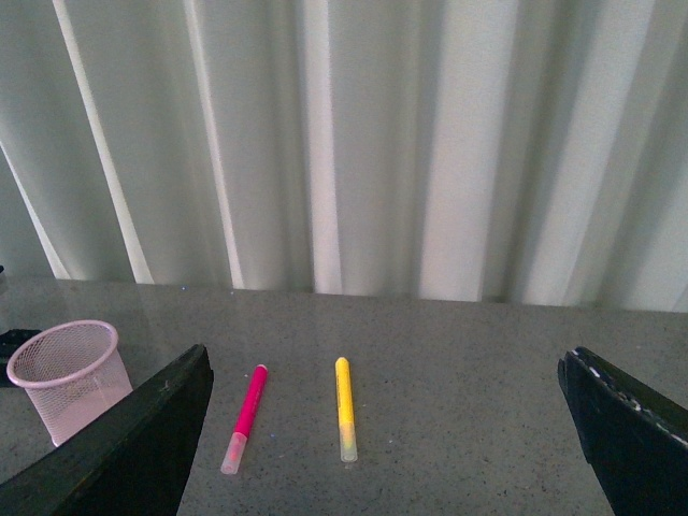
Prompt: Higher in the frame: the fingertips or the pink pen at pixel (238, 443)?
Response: The fingertips.

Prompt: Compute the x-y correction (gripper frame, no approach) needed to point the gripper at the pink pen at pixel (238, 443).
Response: Left by 11.1 cm, then down by 28.6 cm.

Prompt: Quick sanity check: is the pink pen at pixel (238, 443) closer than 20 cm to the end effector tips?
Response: No.

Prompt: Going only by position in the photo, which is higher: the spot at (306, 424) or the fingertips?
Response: The fingertips.

